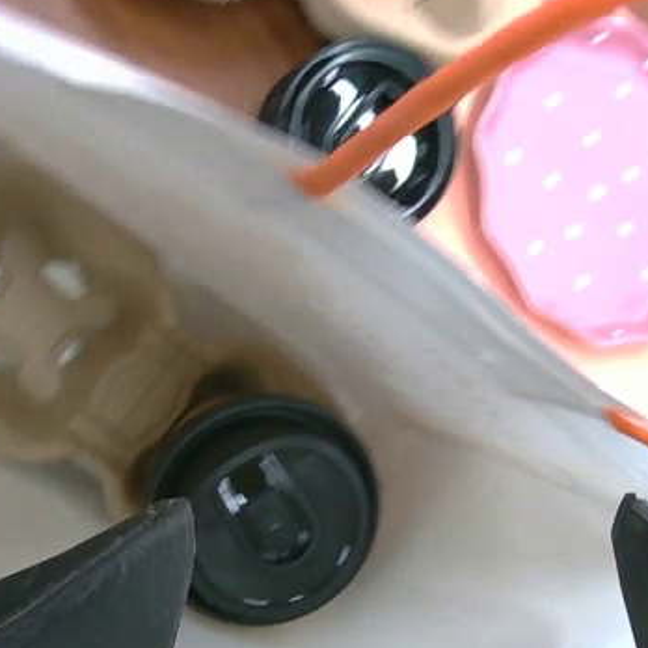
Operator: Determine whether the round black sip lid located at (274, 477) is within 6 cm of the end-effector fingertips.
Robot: No.
